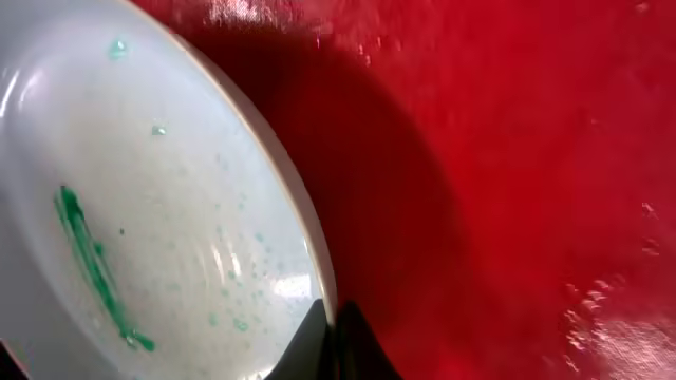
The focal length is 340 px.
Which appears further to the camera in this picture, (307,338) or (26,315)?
(26,315)

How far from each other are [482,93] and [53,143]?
0.494ft

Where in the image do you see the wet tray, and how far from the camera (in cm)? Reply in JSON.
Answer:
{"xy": [528, 158], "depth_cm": 9.2}

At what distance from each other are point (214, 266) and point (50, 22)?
9.3cm

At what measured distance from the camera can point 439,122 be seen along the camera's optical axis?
97 millimetres

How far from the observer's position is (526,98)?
8.8cm

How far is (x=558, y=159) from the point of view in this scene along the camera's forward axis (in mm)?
89

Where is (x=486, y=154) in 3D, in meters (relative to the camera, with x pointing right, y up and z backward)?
(0.042, 0.009, -0.095)

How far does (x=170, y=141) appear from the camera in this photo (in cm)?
10.6

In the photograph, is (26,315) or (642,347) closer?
(642,347)

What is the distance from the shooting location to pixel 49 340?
0.496 feet

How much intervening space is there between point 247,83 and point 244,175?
0.04 meters

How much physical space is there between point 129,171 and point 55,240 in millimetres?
62

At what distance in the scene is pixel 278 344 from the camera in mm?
113

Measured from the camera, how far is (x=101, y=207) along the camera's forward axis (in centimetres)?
12.8

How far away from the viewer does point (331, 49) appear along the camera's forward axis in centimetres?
10.2

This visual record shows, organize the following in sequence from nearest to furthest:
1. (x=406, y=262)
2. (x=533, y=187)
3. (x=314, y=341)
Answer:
(x=314, y=341), (x=533, y=187), (x=406, y=262)

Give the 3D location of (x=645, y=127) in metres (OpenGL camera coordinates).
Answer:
(0.074, 0.015, -0.080)
